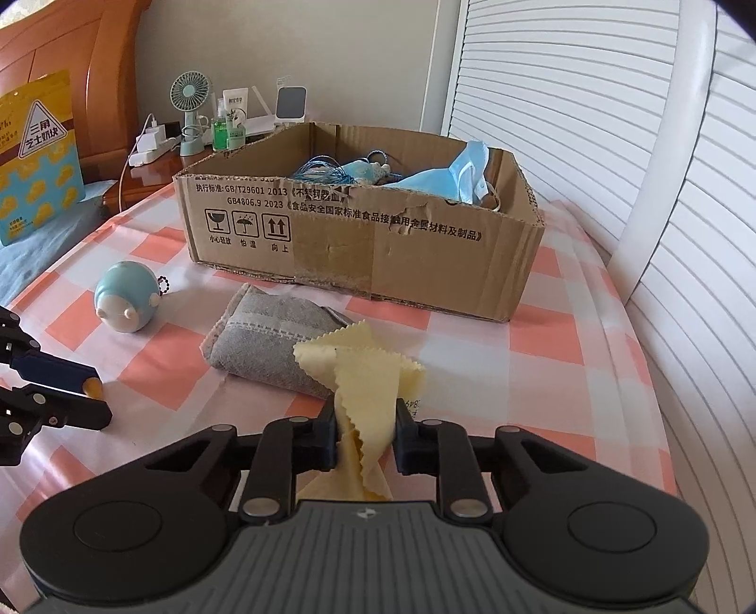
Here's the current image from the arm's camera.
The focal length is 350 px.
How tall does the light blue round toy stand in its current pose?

~4.3 cm

